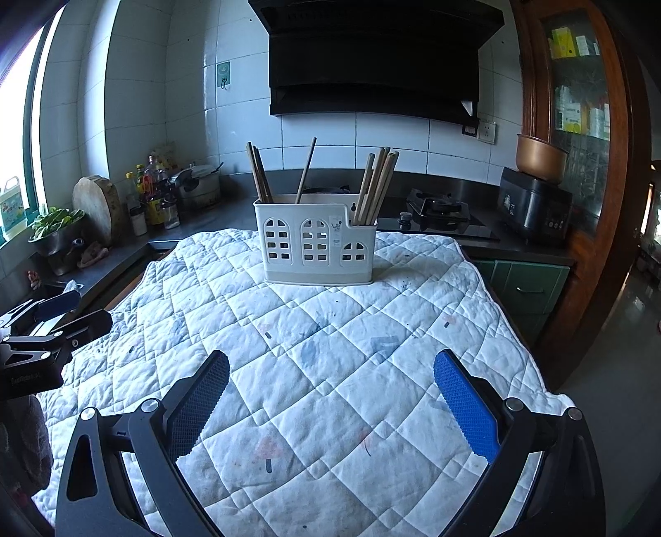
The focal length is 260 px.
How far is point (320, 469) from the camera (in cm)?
18.2
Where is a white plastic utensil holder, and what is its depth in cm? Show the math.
Location: (310, 243)
Edge pixels: (260, 239), (374, 239)
Size in pixels = 374 − 260 = 114 px
Physical size ≈ 18.6 cm
Depth = focal length × physical size ÷ size in pixels = 260 × 18.6 ÷ 114 = 42.4 cm
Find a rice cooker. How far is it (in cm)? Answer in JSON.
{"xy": [196, 183], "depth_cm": 89.5}
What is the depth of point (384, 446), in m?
0.20
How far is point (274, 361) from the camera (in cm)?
29.3
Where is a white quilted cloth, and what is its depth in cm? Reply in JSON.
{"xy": [331, 392], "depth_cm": 25.9}
